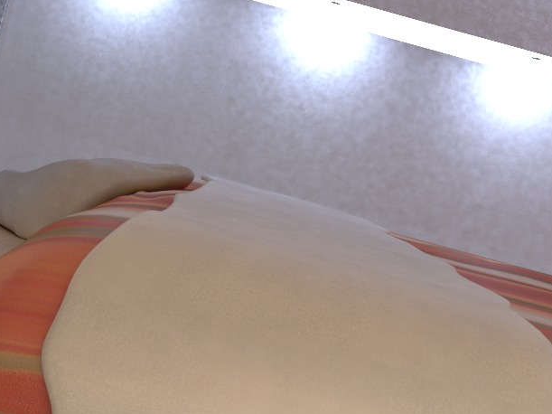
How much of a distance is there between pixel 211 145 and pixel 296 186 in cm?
44

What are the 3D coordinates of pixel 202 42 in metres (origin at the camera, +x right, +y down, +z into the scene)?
(-0.34, -0.77, 3.72)

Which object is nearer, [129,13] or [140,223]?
[140,223]

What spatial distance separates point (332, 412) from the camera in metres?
0.70

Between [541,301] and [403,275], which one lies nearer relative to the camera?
[403,275]

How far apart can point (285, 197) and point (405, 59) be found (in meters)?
1.74

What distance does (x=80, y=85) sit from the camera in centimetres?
372

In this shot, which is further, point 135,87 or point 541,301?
point 135,87

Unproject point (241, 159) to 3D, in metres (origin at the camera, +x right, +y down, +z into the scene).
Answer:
(-0.16, -0.22, 3.76)

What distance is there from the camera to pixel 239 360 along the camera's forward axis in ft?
2.32

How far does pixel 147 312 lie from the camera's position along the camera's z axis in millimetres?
717

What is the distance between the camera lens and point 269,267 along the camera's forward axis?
811mm

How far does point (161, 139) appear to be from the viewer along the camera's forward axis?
3.75 metres

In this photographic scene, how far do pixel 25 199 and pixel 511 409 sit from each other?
1267 millimetres

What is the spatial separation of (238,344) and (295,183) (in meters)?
3.07

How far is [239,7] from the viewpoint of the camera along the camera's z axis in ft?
12.2

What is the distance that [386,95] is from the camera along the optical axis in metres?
3.77

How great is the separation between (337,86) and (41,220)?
2.29 metres

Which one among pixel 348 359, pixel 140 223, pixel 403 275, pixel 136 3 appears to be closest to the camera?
pixel 348 359

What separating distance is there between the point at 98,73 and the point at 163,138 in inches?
17.0

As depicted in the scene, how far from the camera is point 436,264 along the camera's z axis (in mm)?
1294

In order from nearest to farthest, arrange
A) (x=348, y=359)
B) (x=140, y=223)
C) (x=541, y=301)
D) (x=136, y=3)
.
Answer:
1. (x=348, y=359)
2. (x=140, y=223)
3. (x=541, y=301)
4. (x=136, y=3)

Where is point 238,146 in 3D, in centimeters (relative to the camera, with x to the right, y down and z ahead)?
(-17, -28, 376)
